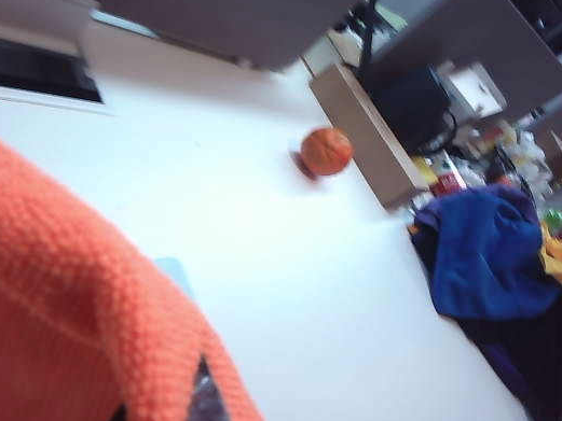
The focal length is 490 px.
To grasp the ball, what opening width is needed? I'd put it at 7.6 cm.
